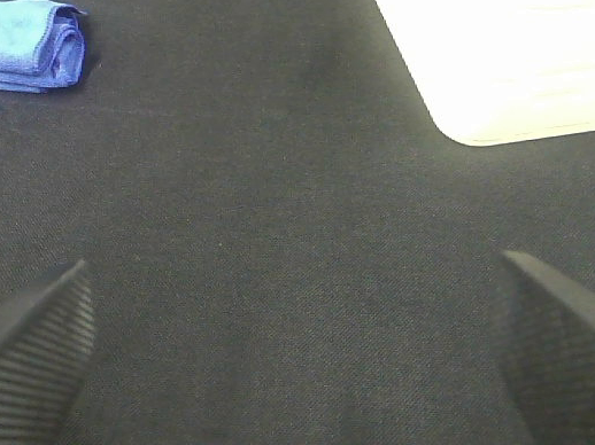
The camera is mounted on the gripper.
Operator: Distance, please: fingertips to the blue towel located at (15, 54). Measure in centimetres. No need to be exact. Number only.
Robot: 41
